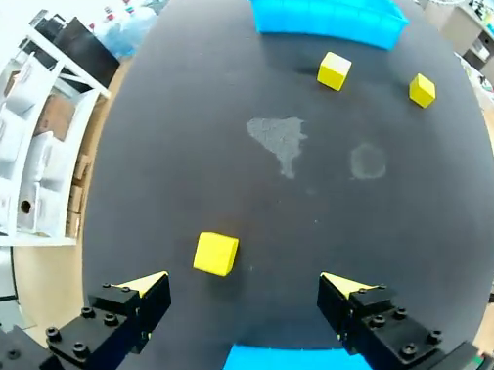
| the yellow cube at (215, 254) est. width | 33 mm |
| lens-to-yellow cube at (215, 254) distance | 169 mm |
